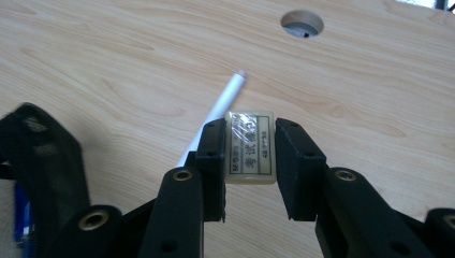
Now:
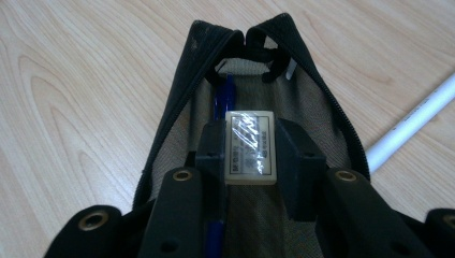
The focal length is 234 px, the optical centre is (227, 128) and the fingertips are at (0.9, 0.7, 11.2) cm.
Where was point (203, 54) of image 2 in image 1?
out of view
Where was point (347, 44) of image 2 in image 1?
[142, 94]
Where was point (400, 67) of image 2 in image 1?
[189, 97]
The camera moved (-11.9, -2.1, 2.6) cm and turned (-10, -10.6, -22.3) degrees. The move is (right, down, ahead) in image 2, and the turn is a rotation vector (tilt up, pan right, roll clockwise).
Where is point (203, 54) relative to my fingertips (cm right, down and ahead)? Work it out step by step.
In image 1: out of view, so can't triangulate
Estimated depth ≈ 12.1 cm
Right of the camera = (x − centre x) × depth ÷ focal length = (203 − 227) × 12.1 ÷ 234 = -1.2 cm
Down from the camera = (y − centre y) × depth ÷ focal length = (54 − 128) × 12.1 ÷ 234 = -3.8 cm
From the fingertips = (right, down, depth) − fingertips = (-1.2, -3.8, 12.1) − (0.9, 0.7, 11.2) = (-2.1, -4.5, 0.9) cm
Between the fingers? no
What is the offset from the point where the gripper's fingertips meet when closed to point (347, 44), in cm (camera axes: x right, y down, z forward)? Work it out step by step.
In image 1: (142, 94)
Lens distortion: small
Without the rotation = (142, 94) rotated by (10, 10.6, 22.3) degrees = (211, 32)
Disparity in x = 211 − 347 = -136 px
Pixels from centre = 211 − 227 = -16 px
Depth = (focal length × move right − pixels from centre × move ahead) ÷ disparity = (234 × (-11.9) − (-16) × 2.6) ÷ (-136) = (-2784.6 − (-41.6)) ÷ (-136) = -2743 ÷ (-136) = 20.2 cm
Right of the camera = (x − centre x) × depth ÷ focal length = (347 − 227) × 20.2 ÷ 234 = 10.4 cm
Down from the camera = (y − centre y) × depth ÷ focal length = (44 − 128) × 20.2 ÷ 234 = -7.3 cm
From the fingertips = (right, down, depth) − fingertips = (10.4, -7.3, 20.2) − (0.9, 0.7, 11.2) = (9.5, -8.0, 9.0) cm
Between the fingers? no
